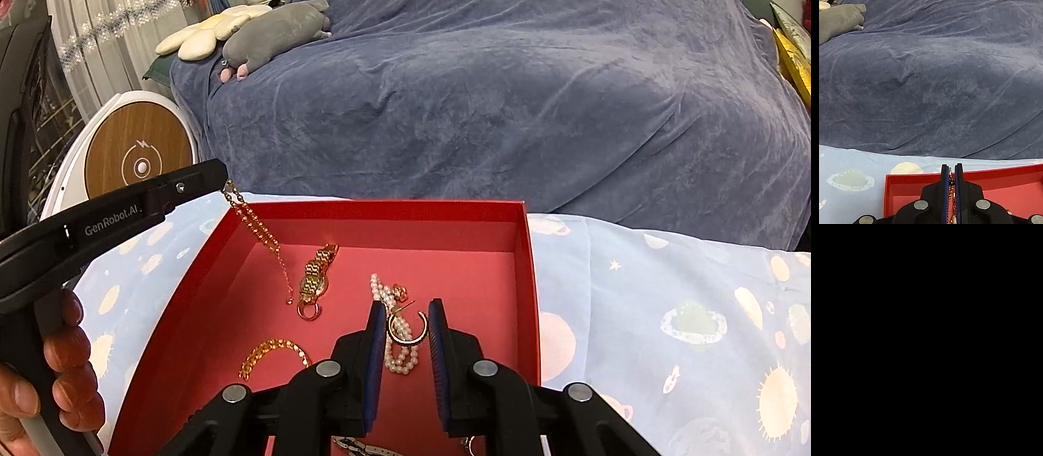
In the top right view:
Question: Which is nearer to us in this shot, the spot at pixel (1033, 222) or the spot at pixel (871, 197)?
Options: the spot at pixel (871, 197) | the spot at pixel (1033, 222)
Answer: the spot at pixel (1033, 222)

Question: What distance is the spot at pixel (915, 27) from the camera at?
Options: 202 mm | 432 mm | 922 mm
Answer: 922 mm

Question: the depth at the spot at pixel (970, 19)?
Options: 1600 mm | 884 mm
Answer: 884 mm

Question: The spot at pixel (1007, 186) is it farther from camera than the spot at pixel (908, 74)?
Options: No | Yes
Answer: No

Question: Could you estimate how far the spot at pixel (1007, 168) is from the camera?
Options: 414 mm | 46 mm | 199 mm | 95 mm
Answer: 199 mm

